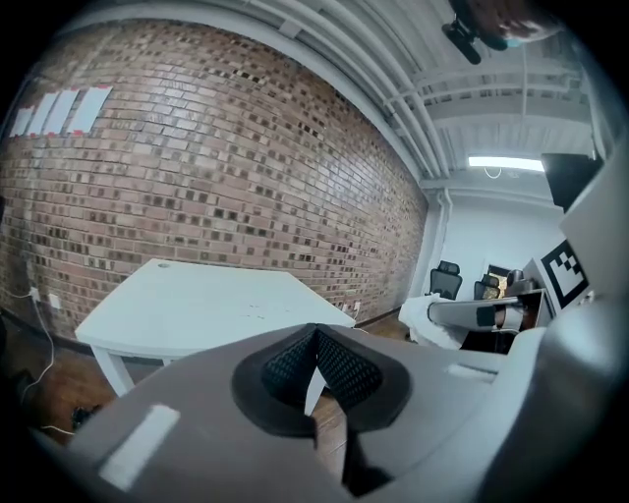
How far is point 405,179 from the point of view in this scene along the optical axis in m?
1.830

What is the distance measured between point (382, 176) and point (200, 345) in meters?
1.914

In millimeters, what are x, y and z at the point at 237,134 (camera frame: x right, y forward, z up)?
(-422, 645, 653)

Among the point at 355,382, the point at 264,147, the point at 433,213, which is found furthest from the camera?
the point at 433,213

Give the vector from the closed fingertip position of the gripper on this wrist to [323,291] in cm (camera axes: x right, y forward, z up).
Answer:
(8.5, 114.0, -29.8)

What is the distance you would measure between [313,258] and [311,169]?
652 mm

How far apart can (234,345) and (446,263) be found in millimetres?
2603

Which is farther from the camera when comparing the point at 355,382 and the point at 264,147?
the point at 264,147

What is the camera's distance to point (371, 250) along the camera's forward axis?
1549 millimetres

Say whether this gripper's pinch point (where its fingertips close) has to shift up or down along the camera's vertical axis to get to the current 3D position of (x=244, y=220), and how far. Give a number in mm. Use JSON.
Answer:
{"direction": "up", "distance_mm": 225}

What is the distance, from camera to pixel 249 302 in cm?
47.6

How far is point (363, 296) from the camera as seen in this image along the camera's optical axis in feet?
5.371

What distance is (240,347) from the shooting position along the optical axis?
0.069 meters

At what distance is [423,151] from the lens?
159.2cm

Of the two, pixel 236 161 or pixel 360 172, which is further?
pixel 360 172

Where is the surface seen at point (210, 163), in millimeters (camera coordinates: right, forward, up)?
(-531, 613, 455)

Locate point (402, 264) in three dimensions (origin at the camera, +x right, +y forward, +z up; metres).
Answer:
(1.468, 2.208, -0.231)

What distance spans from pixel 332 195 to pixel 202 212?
889 millimetres

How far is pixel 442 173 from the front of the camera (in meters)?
1.905

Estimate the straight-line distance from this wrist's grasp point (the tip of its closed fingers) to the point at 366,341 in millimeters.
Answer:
40

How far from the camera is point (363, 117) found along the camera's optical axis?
115.3 cm

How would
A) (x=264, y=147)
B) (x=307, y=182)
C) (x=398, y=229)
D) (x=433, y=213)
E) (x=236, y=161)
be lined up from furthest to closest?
1. (x=433, y=213)
2. (x=398, y=229)
3. (x=307, y=182)
4. (x=264, y=147)
5. (x=236, y=161)

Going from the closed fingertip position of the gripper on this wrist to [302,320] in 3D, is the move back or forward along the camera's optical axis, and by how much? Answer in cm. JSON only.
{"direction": "forward", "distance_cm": 33.9}

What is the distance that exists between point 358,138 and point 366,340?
1602 millimetres

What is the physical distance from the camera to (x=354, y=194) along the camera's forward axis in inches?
49.19

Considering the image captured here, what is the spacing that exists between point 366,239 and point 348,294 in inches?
23.44

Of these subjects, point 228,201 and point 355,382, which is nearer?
point 355,382
